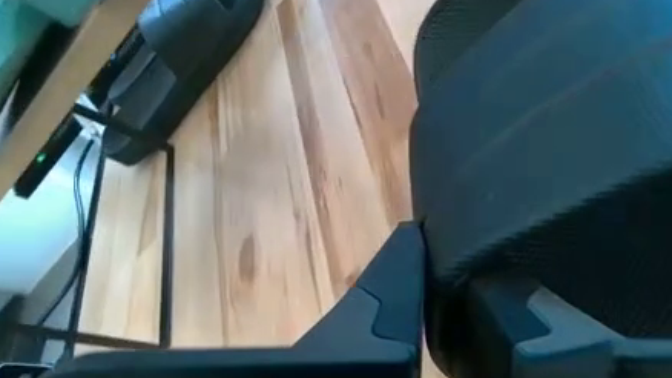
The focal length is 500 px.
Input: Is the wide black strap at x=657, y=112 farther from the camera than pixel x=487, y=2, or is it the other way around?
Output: pixel x=487, y=2
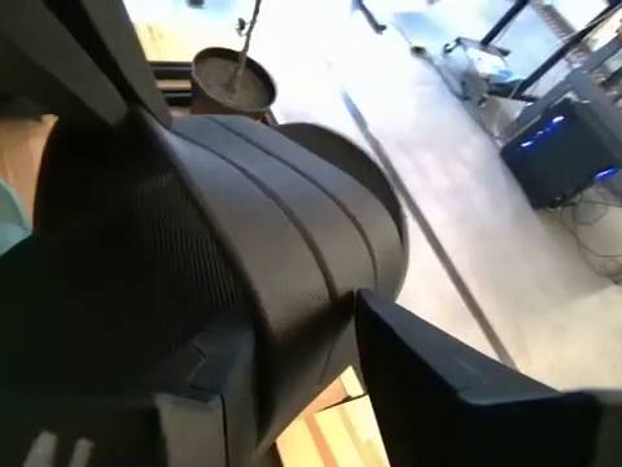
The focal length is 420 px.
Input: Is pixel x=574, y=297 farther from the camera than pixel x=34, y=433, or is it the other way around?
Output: pixel x=574, y=297
